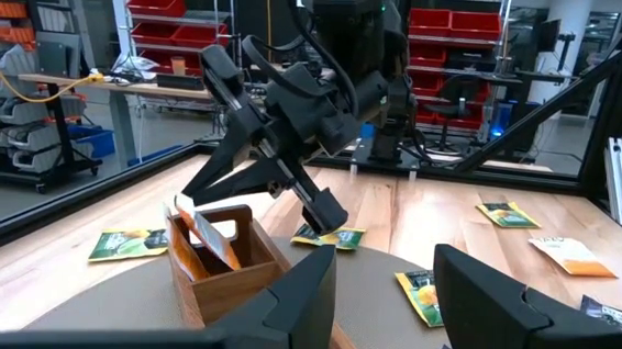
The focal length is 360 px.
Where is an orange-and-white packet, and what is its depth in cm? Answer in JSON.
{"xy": [201, 226], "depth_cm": 25.9}
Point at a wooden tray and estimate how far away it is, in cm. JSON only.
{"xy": [213, 295], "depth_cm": 25.5}
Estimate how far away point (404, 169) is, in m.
0.64
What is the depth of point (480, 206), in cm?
54.1
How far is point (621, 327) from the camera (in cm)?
30.0
